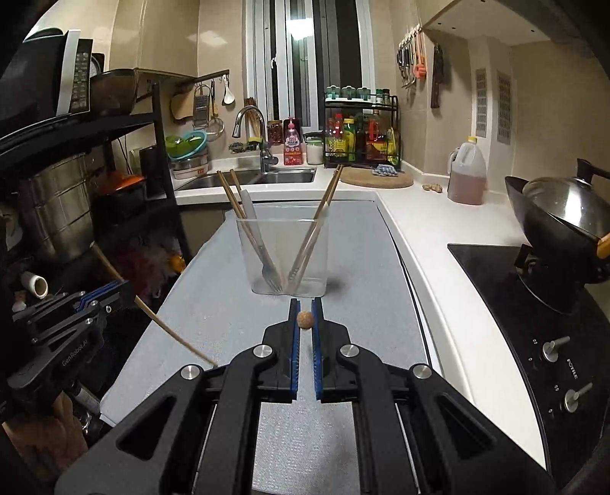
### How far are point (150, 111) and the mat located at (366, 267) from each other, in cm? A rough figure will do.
approx. 139 cm

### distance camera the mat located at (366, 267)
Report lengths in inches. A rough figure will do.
approx. 19 in

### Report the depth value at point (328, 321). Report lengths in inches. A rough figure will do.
approx. 4 in

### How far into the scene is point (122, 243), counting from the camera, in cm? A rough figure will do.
approx. 62 cm

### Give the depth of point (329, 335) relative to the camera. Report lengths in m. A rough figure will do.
approx. 0.09 m

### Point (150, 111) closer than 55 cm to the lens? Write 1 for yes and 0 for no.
0

